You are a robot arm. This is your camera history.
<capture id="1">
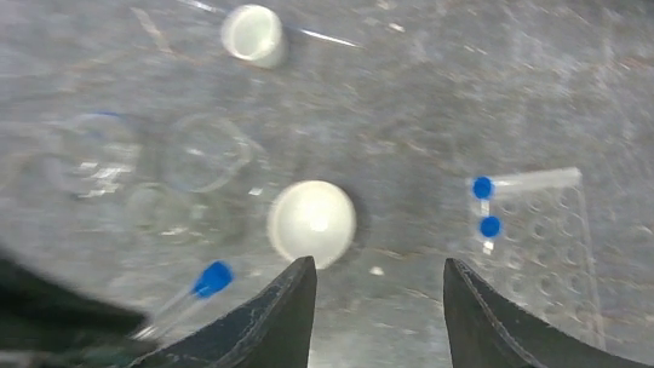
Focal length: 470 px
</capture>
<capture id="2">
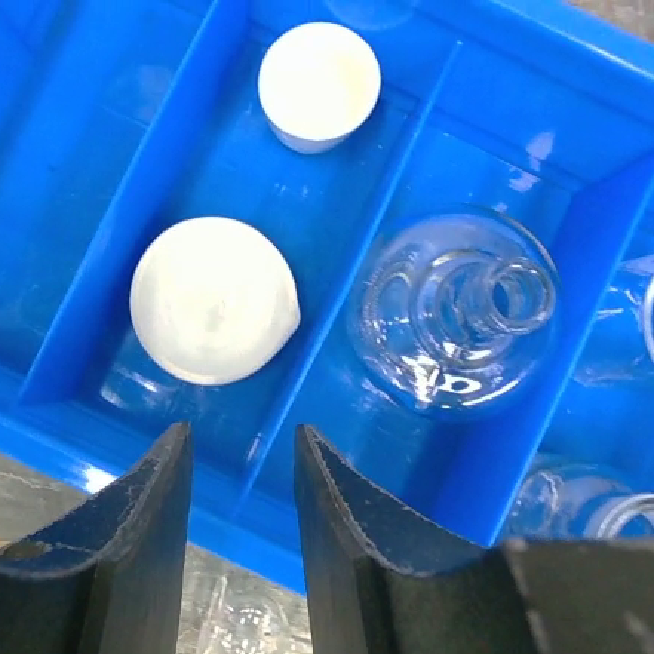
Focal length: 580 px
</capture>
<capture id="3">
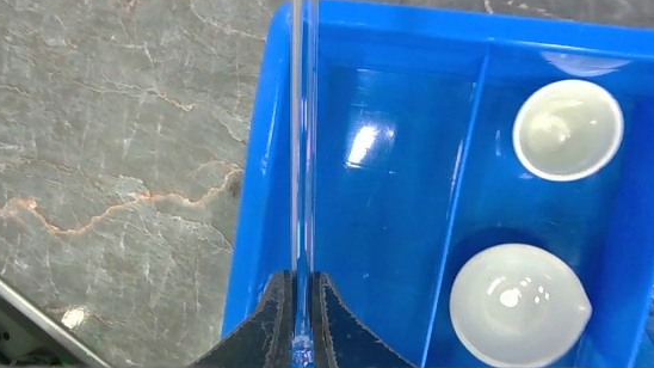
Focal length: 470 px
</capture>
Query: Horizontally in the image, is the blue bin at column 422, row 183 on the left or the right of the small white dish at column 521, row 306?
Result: left
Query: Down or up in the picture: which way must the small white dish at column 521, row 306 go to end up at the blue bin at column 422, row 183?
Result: up
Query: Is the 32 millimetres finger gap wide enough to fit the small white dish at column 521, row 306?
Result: no
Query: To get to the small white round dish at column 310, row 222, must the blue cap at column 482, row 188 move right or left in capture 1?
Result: left
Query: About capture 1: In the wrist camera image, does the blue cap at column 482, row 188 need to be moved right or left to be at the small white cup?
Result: left
